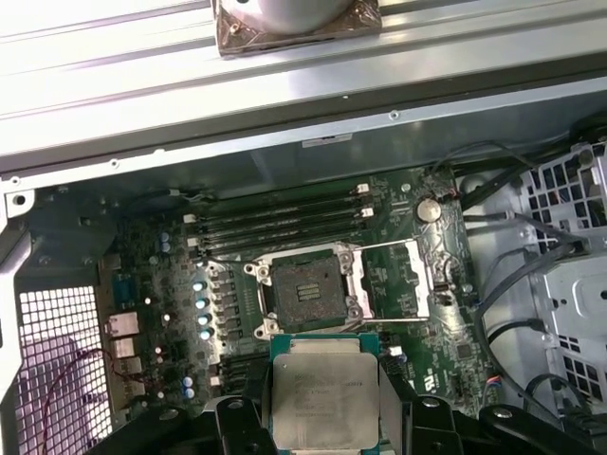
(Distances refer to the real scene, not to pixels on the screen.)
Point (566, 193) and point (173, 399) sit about 14 inches from each other.
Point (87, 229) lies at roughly 10 inches from the camera.
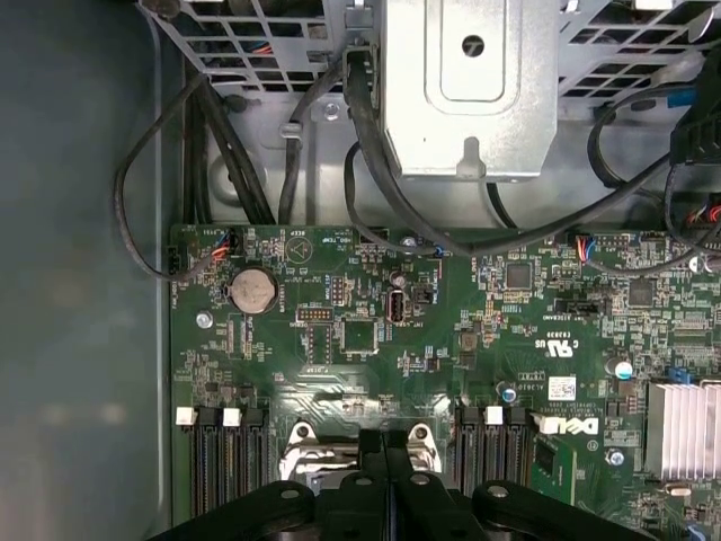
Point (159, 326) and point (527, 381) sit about 7 inches from each other.
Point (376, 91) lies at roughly 5 inches from the camera.
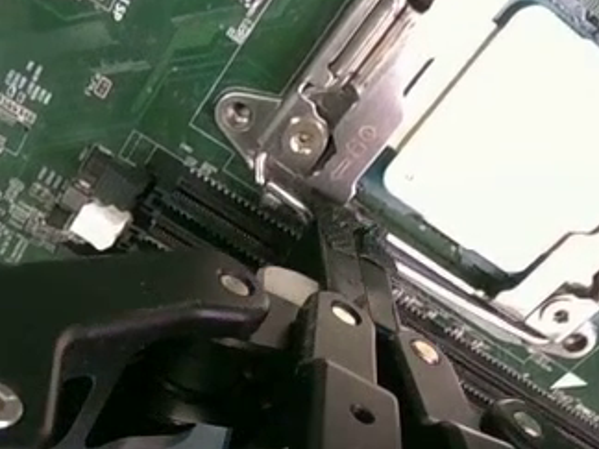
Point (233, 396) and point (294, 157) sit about 2 inches from each other.
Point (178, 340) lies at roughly 4 inches from the camera.
